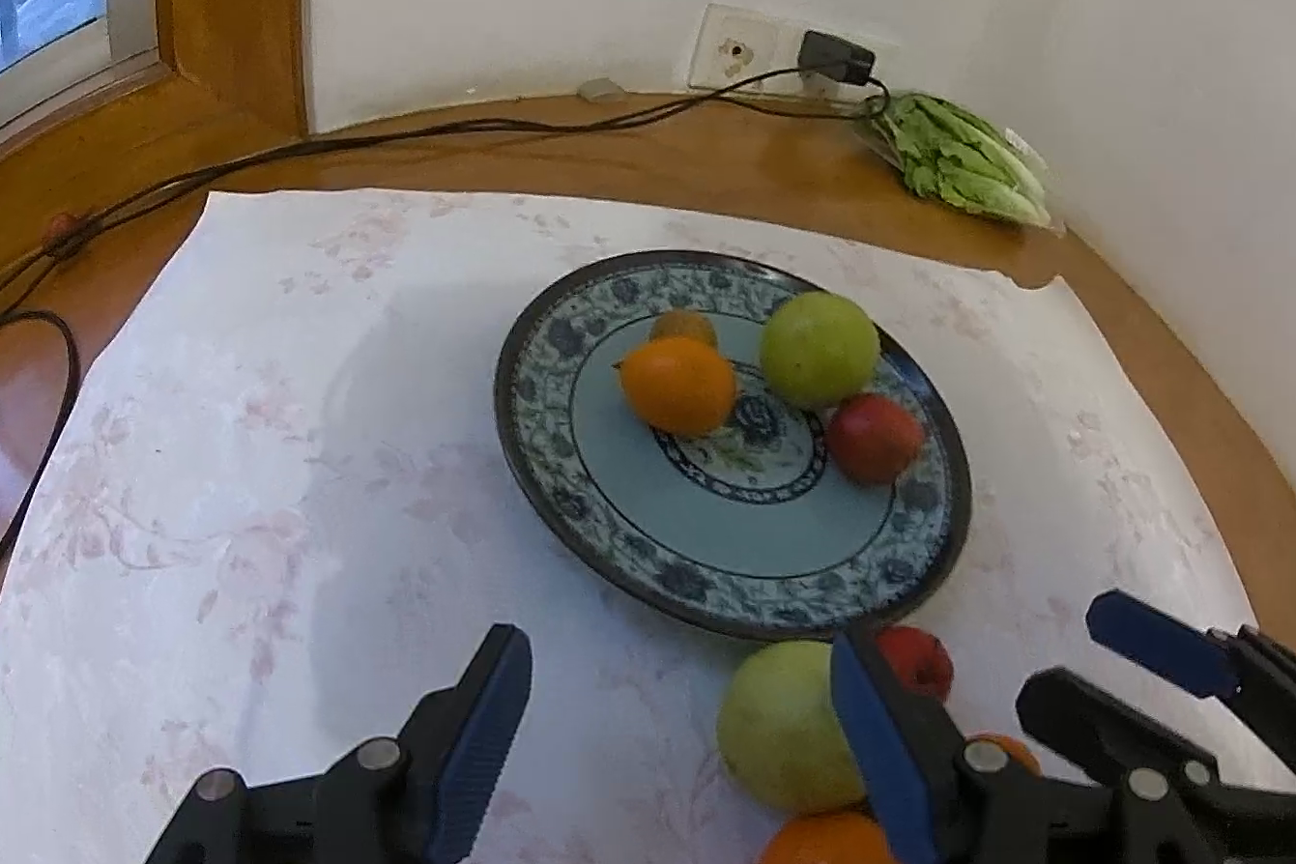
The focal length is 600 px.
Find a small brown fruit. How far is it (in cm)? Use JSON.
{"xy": [683, 325], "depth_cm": 20.5}
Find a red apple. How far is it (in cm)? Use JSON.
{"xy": [872, 436], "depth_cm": 19.3}
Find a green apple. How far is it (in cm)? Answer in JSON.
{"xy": [819, 349], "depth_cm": 19.9}
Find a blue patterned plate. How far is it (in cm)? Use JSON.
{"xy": [732, 569], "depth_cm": 17.6}
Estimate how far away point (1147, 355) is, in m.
0.410
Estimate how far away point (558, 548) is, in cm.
17.2
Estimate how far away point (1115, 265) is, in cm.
52.8
